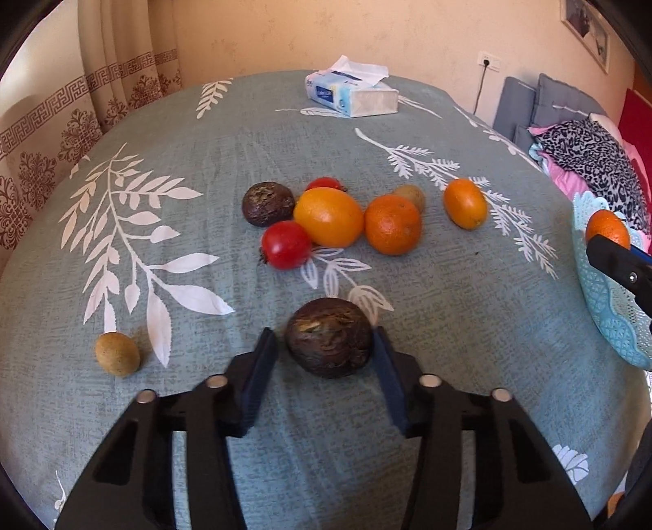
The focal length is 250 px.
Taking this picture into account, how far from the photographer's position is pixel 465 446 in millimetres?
88

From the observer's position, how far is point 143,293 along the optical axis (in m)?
0.14

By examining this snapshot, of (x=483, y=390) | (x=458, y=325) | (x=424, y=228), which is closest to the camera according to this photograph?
(x=483, y=390)

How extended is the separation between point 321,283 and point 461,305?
0.09 m

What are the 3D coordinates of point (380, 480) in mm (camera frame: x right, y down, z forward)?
(26, 96, 81)

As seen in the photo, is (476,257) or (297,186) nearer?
(476,257)

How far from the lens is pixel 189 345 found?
0.12 meters

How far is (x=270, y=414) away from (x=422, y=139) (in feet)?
1.08

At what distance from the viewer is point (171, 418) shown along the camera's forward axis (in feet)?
0.20

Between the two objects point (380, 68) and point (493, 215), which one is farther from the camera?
point (380, 68)

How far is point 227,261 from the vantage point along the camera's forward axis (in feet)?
0.51

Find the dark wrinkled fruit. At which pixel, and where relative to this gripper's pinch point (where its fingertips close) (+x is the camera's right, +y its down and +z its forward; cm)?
(328, 336), offset (0.3, -0.5, -2.3)

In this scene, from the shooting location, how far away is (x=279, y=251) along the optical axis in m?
0.14

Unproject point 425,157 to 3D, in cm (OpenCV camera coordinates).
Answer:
(11.4, -12.5, 24.6)

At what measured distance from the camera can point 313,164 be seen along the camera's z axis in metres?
0.23

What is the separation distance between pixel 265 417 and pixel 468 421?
0.285ft

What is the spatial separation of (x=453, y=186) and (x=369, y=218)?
0.273 feet

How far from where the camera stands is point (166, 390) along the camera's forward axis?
0.338 feet
